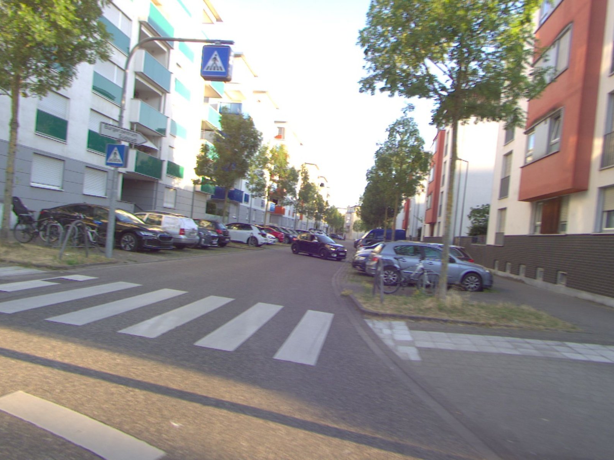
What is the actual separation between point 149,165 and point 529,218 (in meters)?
21.2

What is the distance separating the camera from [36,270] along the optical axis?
26.4 feet

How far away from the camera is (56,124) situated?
1740cm

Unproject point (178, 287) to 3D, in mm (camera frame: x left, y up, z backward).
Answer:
(2755, -1192, -8183)

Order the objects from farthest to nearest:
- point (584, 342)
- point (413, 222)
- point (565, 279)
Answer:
point (413, 222) > point (565, 279) > point (584, 342)

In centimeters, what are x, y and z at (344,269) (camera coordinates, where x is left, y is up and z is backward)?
(-179, -183, -1815)

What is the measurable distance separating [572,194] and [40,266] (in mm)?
15549

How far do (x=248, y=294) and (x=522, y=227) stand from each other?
13749 mm

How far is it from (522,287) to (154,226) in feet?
46.9

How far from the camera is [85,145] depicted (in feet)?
62.8

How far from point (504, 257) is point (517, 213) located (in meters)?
2.39

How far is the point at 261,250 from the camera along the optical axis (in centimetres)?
2406

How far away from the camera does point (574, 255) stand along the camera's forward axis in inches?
483

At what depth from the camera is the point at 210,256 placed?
16034 mm

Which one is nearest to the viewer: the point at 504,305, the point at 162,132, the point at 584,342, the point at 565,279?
the point at 584,342

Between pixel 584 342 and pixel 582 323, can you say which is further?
pixel 582 323

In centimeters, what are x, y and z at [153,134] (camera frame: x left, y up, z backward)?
(997, 596, -2504)

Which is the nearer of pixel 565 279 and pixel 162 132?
pixel 565 279

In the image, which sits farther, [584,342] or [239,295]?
[239,295]

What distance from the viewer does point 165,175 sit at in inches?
1054

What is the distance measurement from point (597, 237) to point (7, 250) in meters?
16.0

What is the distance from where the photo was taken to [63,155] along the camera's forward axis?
1791cm

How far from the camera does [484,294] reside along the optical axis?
1124cm
